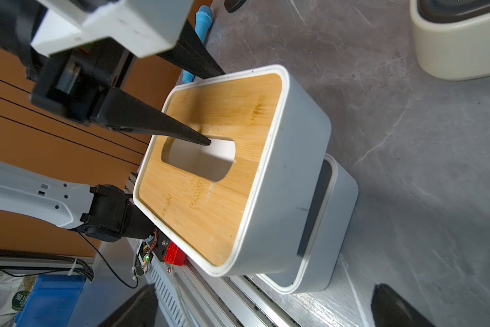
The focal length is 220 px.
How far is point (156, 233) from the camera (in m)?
0.47
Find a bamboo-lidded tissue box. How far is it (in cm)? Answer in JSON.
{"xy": [224, 195], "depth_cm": 14.1}
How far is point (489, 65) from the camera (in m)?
0.18
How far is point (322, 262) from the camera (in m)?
0.20
